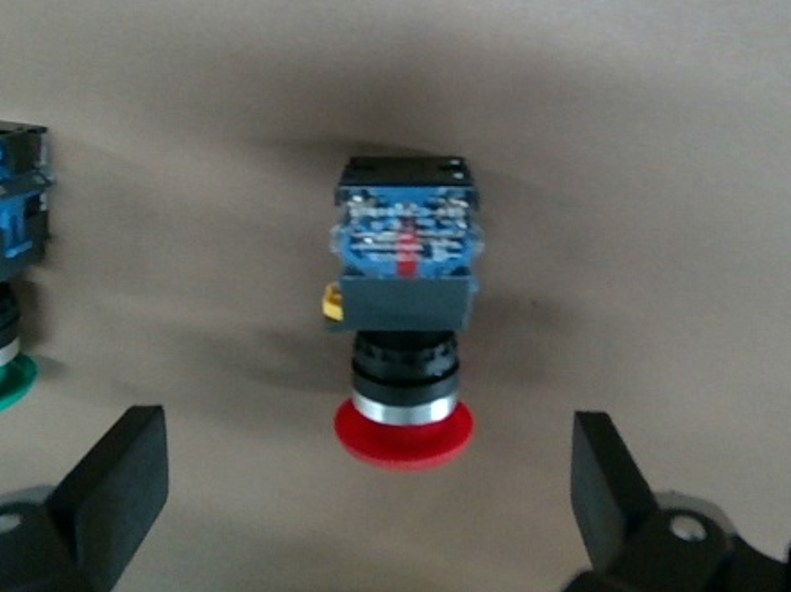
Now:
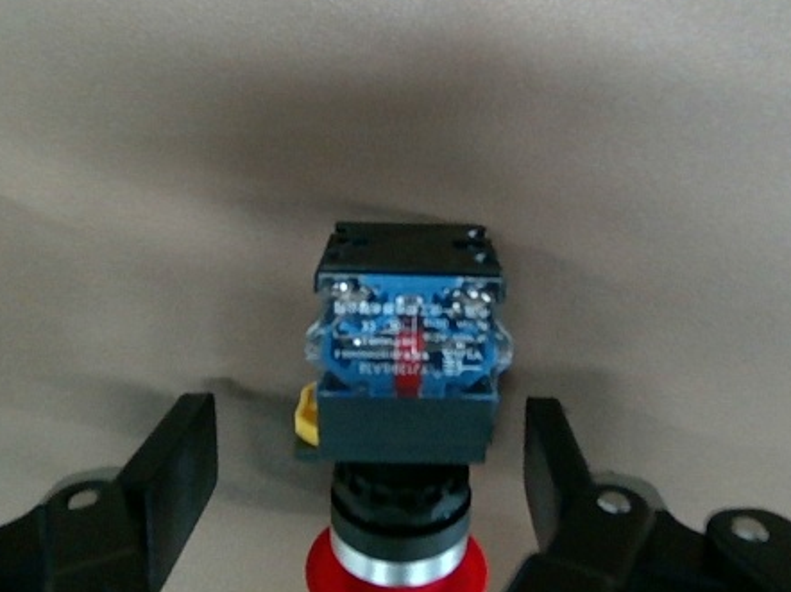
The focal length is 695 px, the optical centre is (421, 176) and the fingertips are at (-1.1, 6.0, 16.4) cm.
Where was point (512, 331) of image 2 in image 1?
[486, 231]
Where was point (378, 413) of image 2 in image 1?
[386, 292]
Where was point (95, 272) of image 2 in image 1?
[164, 204]
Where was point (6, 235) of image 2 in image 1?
[94, 176]
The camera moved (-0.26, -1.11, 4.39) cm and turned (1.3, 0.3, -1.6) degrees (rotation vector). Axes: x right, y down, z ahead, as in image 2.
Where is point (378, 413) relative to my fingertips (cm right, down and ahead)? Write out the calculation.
Same point in image 1: (386, 292)
Lens distortion: small
Without the rotation = (386, 292) rotated by (-1.3, -0.3, 1.6) degrees = (379, 307)
Disparity in y = 307 - 413 = -106 px
Pixels from centre = 307 - 176 = 131 px
Depth = (focal length * move down - pixels from centre * move ahead) / disparity = (695 * (-1.11) - 131 * 4.39) / (-106) = (-771.45 - 575.09) / (-106) = -1346.54 / (-106) = 12.7 cm
Right of the camera = (x - centre x) * depth / focal length = (378 - 421) * 12.7 / 695 = -0.8 cm
Down from the camera = (y - centre y) * depth / focal length = (413 - 176) * 12.7 / 695 = 4.3 cm
Offset = (right, down, depth) - fingertips = (-0.8, 4.3, 12.7) - (-1.1, 6.0, 16.4) = (0.3, -1.7, -3.7) cm
Between the fingers? no
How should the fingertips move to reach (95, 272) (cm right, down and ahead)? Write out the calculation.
Same point in image 1: (164, 204)
Lens distortion: small
Without the rotation = (164, 204) rotated by (-1.3, -0.3, 1.6) degrees = (159, 213)
Disparity in x = 159 - 95 = 64 px
Pixels from centre = 159 - 421 = -262 px
Depth = (focal length * move right - pixels from centre * move ahead) / disparity = (695 * (-0.26) - (-262) * 4.39) / 64 = (-180.7 - (-1150.18)) / 64 = 969.48 / 64 = 15.1 cm
Right of the camera = (x - centre x) * depth / focal length = (95 - 421) * 15.1 / 695 = -7.1 cm
Down from the camera = (y - centre y) * depth / focal length = (272 - 176) * 15.1 / 695 = 2.1 cm
Offset = (right, down, depth) - fingertips = (-7.1, 2.1, 15.1) - (-1.1, 6.0, 16.4) = (-6.0, -3.9, -1.3) cm
Between the fingers? no
